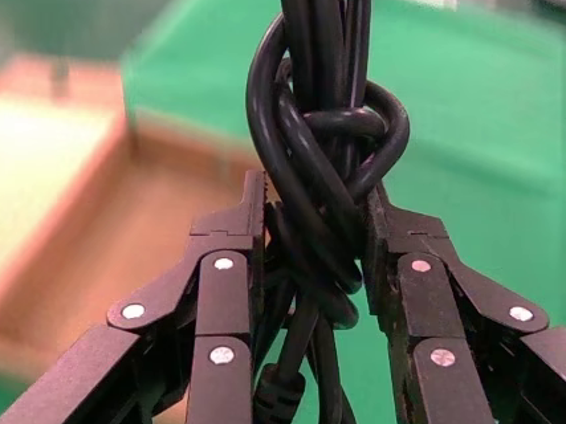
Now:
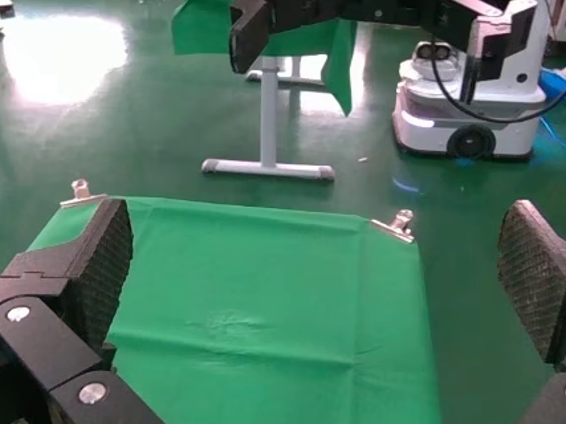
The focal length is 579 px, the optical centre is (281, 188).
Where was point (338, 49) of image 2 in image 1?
out of view
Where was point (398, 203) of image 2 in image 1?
hidden
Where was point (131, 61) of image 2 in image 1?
out of view
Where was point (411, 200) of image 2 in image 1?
hidden
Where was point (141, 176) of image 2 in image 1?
out of view
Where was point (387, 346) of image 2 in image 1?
out of view
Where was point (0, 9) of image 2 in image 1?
out of view
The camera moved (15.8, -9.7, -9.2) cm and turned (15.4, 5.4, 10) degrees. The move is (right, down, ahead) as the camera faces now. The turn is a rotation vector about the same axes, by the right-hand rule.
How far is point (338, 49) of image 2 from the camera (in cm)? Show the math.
Match in image 1: out of view, so can't triangulate
Depth ≈ 192.3 cm
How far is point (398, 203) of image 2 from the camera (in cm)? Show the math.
Match in image 1: hidden, so can't triangulate
Depth ≈ 225.6 cm
